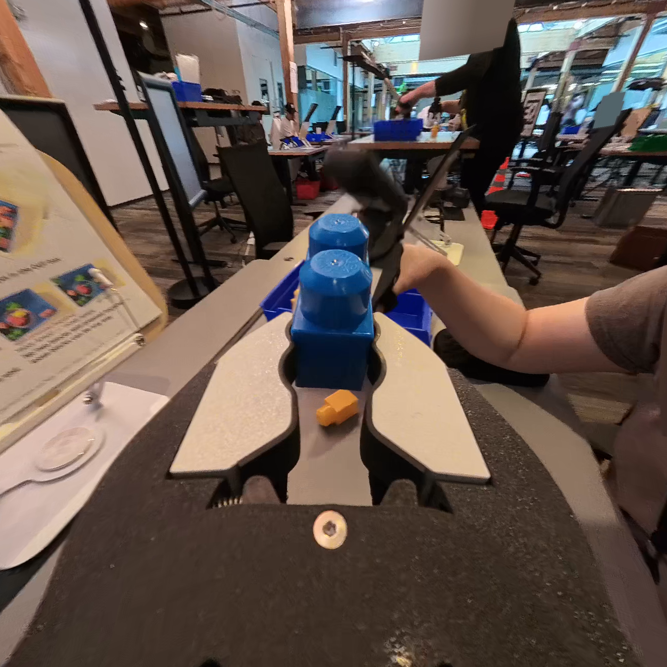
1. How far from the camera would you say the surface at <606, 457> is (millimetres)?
453 mm.
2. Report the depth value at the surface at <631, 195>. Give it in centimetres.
307.4 cm, roughly.
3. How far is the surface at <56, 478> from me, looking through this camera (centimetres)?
Maybe 34.3 cm.
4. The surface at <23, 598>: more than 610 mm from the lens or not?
No
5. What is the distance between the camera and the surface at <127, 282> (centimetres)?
About 35.3 cm from the camera.
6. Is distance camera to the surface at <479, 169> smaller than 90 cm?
No
